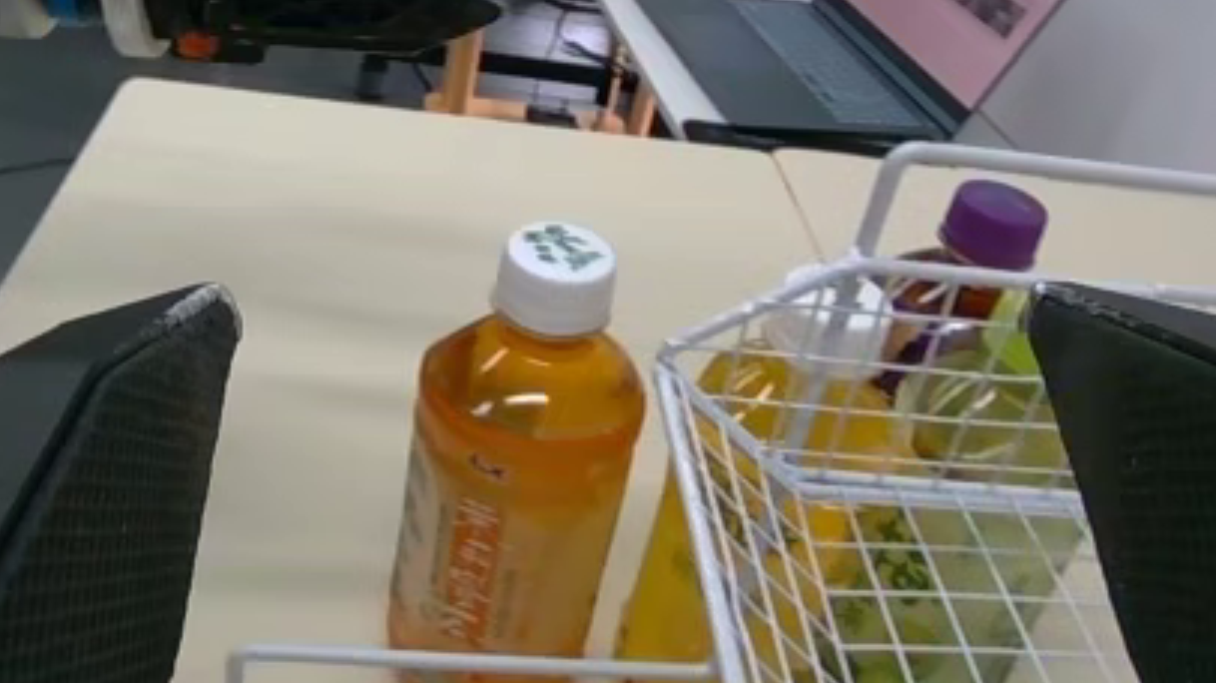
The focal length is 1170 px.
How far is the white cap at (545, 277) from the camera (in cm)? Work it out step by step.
Actual size ≈ 3.1 cm
Opposite edges: (500, 268), (612, 291)
Apparent size = √((612 - 500)² + (291 - 268)²) = 114 px
Depth = focal length × actual size / apparent size = 1170 × 3.1 / 114 = 31.8 cm
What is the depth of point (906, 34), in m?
1.076
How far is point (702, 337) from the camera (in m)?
0.233
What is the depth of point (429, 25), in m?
0.373
